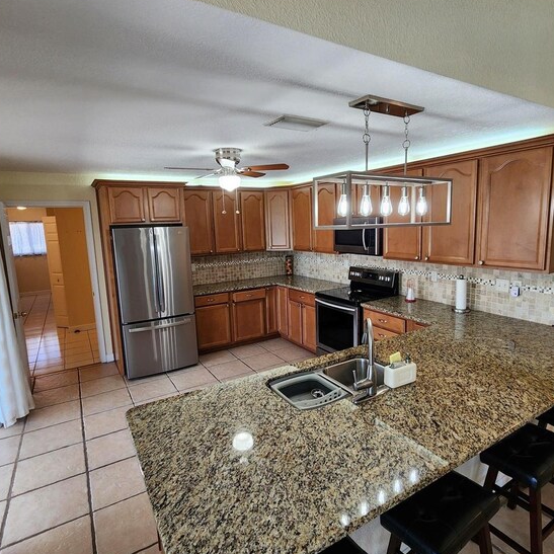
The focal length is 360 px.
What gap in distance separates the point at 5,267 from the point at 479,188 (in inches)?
176

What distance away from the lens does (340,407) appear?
67.3 inches

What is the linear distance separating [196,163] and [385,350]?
2.69 meters

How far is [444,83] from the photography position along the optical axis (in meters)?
1.65

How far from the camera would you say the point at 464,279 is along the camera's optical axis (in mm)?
3300

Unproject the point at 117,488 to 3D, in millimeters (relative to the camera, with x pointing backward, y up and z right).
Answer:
(-2561, -1474, -1102)

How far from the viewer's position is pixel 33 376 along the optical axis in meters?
4.54

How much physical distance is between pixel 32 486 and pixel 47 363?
8.86 ft

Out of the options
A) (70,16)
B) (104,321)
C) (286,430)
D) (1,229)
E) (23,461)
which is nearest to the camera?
(70,16)

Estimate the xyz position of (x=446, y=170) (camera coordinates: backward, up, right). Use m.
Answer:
(-3.09, 0.93, 1.48)

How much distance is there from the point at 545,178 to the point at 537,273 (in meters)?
0.73

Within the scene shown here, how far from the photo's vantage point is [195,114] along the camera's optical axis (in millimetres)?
2155

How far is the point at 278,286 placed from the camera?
5.36 metres

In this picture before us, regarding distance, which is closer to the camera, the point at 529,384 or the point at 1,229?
the point at 529,384

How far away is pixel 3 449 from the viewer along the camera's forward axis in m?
3.08

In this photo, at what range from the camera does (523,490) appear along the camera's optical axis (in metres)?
2.30

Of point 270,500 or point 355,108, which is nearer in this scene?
point 270,500

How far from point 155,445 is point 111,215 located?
321cm

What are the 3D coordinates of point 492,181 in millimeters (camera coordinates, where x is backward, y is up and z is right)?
(-2767, 750, 1703)

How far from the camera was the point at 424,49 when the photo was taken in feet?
4.84

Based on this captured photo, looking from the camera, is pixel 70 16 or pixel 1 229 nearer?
pixel 70 16

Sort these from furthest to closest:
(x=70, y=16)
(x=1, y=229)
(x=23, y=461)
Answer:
(x=1, y=229)
(x=23, y=461)
(x=70, y=16)

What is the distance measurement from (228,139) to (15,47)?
1558mm
